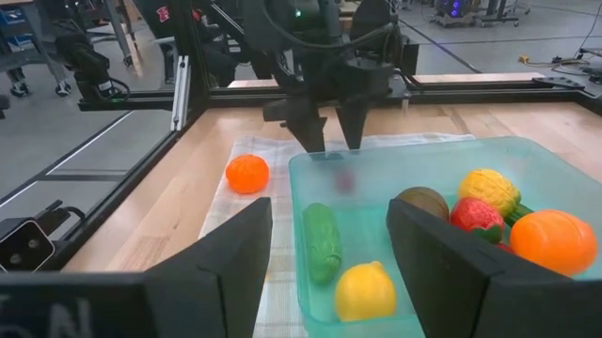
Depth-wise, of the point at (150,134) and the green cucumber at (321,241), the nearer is the green cucumber at (321,241).
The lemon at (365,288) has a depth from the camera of 20.9 cm.
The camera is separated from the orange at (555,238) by 22.9 cm.
